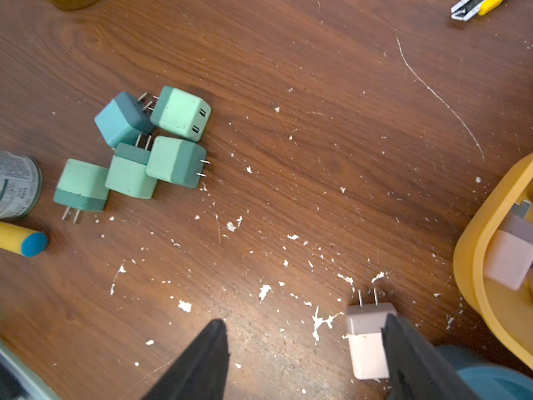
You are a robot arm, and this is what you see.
In which direction and by how much should the end effector translate sideways to align with the loose pink plug at (365, 338)? Answer: 0.054 meters right
In the direction the fingers point, how far is the loose pink plug at (365, 338) ahead of the jaws? Answer: 0.070 meters
